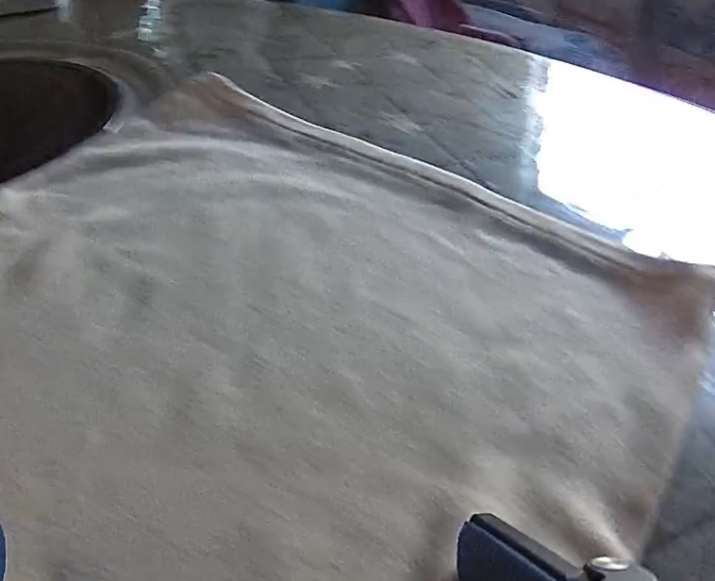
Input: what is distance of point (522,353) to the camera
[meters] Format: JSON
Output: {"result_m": 0.235}
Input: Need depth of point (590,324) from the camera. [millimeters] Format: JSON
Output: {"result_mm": 252}
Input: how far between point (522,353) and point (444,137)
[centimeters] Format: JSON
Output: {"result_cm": 18.4}
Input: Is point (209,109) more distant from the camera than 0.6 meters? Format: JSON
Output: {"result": false}
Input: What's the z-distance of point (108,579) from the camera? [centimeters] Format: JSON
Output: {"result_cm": 14.8}
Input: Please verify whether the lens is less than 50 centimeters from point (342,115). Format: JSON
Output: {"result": true}
